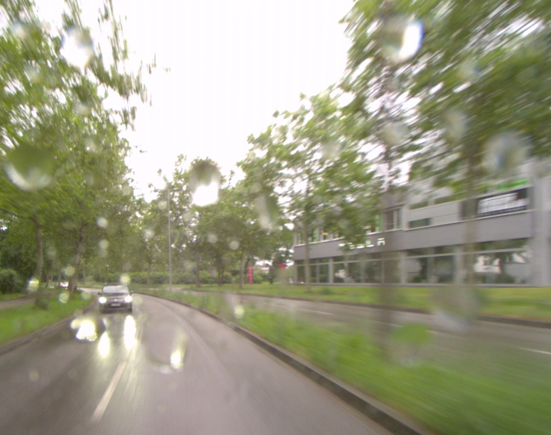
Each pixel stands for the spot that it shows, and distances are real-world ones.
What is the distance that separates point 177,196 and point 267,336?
51.4m

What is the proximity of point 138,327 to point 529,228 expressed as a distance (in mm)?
24834

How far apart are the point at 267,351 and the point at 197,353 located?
5.57 ft

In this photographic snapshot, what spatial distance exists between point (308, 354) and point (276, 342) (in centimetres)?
77

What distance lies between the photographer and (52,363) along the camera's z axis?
24.4ft

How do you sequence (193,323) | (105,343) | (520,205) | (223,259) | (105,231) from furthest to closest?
(223,259), (105,231), (520,205), (193,323), (105,343)

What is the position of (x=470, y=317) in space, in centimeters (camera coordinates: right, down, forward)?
(624, 346, 1514)

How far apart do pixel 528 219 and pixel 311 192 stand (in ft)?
41.3

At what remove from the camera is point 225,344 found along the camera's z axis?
9.97 metres

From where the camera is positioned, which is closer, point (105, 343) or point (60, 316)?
point (105, 343)

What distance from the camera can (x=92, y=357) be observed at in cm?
809

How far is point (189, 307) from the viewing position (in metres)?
23.1

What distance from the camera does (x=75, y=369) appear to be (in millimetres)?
6906

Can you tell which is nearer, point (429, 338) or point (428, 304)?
point (429, 338)

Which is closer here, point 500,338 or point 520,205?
point 500,338

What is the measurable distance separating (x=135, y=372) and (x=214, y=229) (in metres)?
37.0

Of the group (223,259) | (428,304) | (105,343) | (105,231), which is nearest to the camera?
(105,343)

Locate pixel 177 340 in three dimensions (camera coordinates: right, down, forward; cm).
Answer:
(-279, 342, 1069)

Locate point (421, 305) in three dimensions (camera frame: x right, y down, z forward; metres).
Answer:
(5.89, 3.84, 18.79)

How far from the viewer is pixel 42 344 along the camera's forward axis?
33.0 ft

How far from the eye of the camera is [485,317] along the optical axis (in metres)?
14.7

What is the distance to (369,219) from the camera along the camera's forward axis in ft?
93.6

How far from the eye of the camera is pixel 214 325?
1414 cm
